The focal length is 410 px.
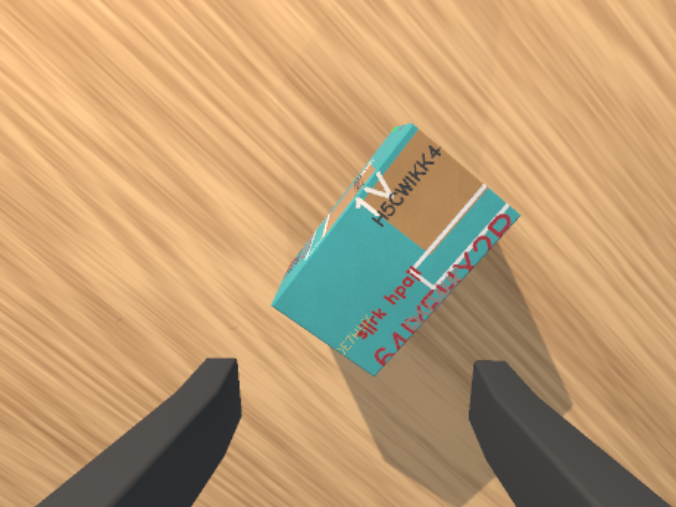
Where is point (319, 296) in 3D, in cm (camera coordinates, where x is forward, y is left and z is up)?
(15.9, 0.7, -1.6)

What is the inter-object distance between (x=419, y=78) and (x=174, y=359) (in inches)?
7.58

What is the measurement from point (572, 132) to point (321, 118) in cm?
11.7

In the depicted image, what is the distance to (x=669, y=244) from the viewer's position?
20.6 cm

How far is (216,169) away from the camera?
0.659ft

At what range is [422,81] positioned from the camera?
0.19m

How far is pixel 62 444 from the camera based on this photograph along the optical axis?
0.808ft

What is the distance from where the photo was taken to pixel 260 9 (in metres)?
0.18

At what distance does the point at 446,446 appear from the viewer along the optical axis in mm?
241

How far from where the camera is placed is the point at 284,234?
209 millimetres

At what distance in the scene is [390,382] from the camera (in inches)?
9.06

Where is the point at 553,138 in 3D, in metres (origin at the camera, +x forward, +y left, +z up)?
(0.194, -0.100, 0.054)
